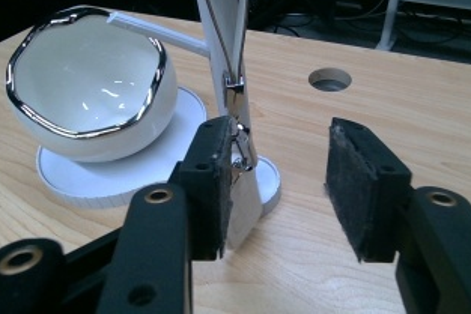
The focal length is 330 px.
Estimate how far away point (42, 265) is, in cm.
5.4
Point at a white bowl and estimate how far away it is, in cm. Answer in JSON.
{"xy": [91, 78], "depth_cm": 31.5}
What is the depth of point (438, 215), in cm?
6.4
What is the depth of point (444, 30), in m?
1.654
